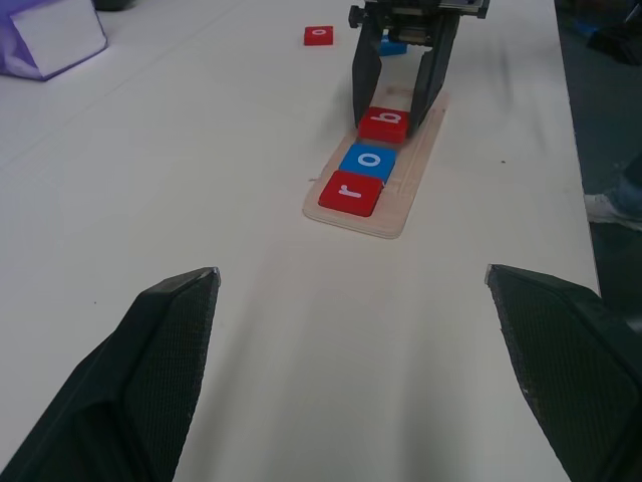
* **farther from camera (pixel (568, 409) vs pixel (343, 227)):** pixel (343, 227)
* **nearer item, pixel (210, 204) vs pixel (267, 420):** pixel (267, 420)
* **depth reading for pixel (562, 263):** 0.192 m
